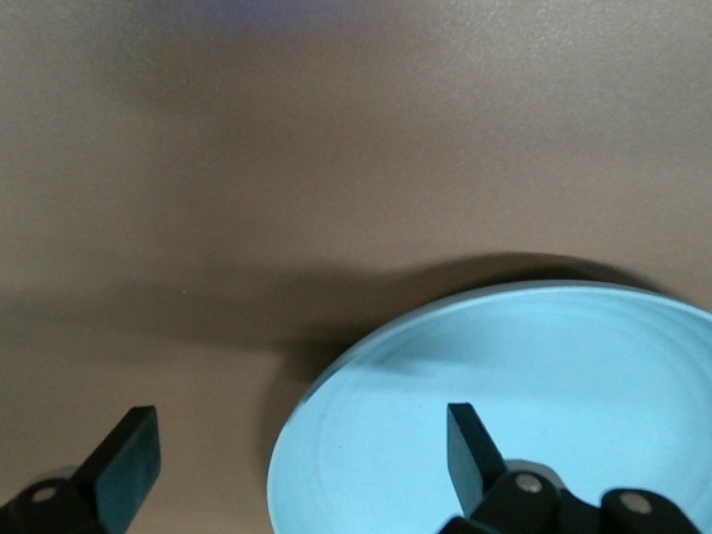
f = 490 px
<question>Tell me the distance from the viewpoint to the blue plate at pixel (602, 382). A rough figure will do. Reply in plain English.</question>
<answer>The blue plate at pixel (602, 382) appears at a camera distance of 7 inches.</answer>
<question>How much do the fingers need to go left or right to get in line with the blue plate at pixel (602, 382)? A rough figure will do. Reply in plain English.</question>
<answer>The arm's lateral step to align the jaws with the blue plate at pixel (602, 382) is 4 inches to the right.</answer>
